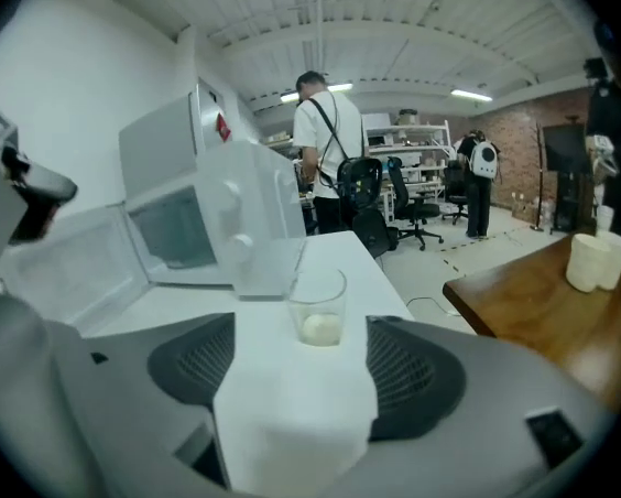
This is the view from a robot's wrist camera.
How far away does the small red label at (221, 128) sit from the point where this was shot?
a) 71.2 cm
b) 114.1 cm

a

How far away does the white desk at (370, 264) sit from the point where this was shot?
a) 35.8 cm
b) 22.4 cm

a

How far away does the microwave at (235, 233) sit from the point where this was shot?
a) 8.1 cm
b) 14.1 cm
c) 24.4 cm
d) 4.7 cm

c

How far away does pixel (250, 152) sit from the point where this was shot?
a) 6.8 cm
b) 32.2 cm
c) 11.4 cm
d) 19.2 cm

d

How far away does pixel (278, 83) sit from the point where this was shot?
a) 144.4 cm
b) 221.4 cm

b

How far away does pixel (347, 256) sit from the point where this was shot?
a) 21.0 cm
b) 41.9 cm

b

